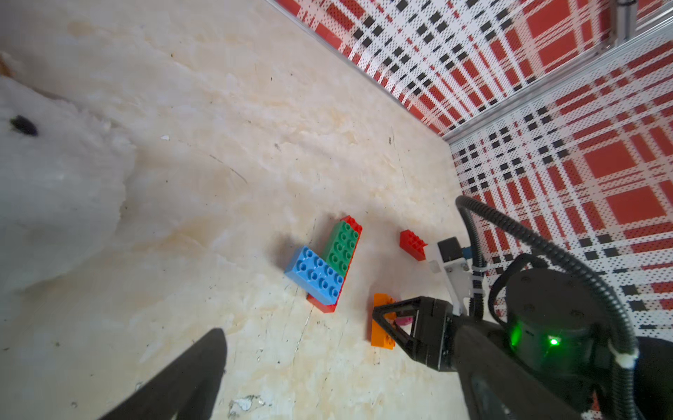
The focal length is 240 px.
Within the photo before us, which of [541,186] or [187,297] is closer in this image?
[187,297]

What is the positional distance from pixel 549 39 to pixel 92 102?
0.883 metres

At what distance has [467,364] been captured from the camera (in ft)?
0.285

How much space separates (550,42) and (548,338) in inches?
29.34

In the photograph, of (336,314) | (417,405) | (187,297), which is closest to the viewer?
(187,297)

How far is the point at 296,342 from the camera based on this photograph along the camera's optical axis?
0.259 meters

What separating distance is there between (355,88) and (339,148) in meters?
0.190

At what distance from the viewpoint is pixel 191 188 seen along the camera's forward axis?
238mm

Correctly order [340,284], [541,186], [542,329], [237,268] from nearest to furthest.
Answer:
[542,329] < [237,268] < [340,284] < [541,186]

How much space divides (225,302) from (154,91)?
215 millimetres

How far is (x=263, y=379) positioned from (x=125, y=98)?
28.4 centimetres

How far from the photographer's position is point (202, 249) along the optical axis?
22.7 cm

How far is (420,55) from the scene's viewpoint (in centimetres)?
61.3

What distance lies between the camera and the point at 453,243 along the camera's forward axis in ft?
1.004

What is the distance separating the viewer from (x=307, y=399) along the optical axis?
248 millimetres

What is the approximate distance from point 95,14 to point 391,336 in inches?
17.85

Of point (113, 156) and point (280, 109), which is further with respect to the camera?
point (280, 109)

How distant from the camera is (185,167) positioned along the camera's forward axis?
9.46 inches

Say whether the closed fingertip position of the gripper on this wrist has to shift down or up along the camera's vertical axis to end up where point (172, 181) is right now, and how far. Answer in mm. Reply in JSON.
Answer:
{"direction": "up", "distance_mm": 74}

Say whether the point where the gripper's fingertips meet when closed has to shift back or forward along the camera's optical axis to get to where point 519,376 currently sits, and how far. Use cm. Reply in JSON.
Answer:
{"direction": "back", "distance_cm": 2.7}

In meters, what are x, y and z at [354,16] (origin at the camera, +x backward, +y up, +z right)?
(-0.522, 0.395, 0.032)

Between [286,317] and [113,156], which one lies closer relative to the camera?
[113,156]

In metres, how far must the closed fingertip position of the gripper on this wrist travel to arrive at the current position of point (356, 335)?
0.247

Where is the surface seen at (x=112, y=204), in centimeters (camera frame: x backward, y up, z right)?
(-15.5, 0.2, -14.9)

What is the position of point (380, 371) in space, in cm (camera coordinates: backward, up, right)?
(-32.4, -21.0, 5.6)

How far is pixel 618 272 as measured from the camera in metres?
0.545

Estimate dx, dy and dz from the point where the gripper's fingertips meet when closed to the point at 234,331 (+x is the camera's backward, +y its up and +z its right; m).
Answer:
(-0.128, -0.059, -0.100)
